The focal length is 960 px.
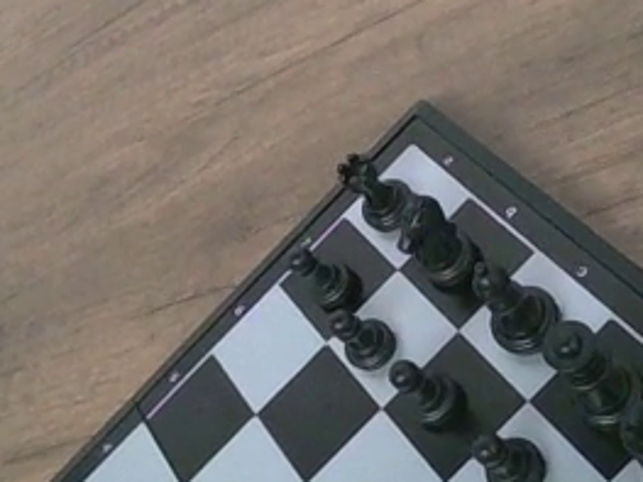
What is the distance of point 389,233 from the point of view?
0.994 feet

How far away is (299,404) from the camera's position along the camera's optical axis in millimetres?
291

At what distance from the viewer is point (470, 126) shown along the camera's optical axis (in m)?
0.328

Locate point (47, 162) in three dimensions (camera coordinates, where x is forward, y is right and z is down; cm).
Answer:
(45.0, -12.6, -3.6)

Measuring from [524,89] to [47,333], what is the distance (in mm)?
214

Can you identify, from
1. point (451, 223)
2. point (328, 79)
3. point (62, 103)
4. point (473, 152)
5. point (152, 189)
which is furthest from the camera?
point (62, 103)

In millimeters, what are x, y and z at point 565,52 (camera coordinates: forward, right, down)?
(321, 83, -64)

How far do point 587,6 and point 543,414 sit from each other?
0.152 meters

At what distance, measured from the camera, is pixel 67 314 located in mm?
394

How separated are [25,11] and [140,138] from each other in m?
0.155

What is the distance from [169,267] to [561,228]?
164 mm

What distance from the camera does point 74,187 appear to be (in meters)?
0.431

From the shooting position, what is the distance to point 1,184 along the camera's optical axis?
462 mm

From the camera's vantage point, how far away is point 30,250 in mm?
426

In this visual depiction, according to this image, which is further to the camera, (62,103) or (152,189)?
(62,103)

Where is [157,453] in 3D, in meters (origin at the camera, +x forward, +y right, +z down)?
(0.313, -0.053, 0.069)

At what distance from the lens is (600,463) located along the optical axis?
0.234 metres

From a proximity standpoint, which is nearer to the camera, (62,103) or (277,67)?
(277,67)

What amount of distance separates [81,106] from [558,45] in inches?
9.25

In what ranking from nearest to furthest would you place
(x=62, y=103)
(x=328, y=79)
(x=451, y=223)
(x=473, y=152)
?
(x=451, y=223) < (x=473, y=152) < (x=328, y=79) < (x=62, y=103)

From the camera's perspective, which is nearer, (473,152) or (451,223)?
(451,223)

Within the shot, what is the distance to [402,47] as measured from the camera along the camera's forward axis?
36.4 cm

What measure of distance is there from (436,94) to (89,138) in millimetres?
177
